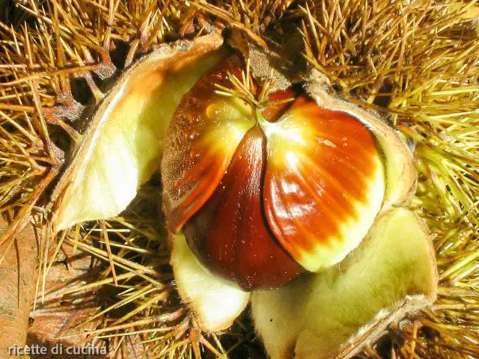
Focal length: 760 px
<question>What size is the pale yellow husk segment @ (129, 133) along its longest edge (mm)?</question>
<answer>Maybe 42 mm.</answer>
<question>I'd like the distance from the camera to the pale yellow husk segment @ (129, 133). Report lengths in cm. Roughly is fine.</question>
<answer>Approximately 14 cm.</answer>
